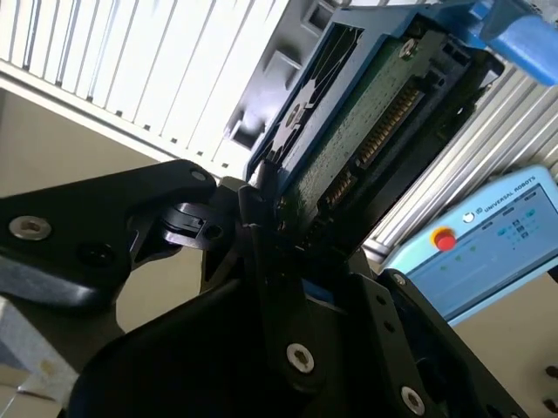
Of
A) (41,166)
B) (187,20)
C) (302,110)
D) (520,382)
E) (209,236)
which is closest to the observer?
(209,236)

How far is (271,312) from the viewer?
7.6cm

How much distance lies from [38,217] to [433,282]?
614 millimetres

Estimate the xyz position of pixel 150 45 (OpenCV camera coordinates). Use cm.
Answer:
(-16.0, -20.4, 43.2)

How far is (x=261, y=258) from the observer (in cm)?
9.1

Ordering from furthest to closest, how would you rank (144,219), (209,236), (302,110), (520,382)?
1. (520,382)
2. (302,110)
3. (209,236)
4. (144,219)

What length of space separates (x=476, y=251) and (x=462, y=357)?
21.04 inches

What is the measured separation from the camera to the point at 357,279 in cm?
10.5

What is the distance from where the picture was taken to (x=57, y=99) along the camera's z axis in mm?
471

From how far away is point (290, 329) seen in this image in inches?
2.91

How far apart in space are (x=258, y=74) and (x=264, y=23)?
59 millimetres

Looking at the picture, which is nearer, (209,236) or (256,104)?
(209,236)

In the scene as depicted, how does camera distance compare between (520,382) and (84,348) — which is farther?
(520,382)

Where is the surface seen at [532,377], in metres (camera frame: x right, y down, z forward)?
(1.569, 1.049, 2.104)

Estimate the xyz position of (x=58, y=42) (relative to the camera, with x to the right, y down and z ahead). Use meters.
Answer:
(-0.276, -0.209, 0.431)

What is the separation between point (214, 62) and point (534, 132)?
0.456 m

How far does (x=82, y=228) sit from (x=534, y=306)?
2.269 meters

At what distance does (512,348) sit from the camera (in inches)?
77.63

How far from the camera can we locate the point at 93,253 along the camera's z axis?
70mm

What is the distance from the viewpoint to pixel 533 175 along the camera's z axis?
0.486m

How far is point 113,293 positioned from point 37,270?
0.014m

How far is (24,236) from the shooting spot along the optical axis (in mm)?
65
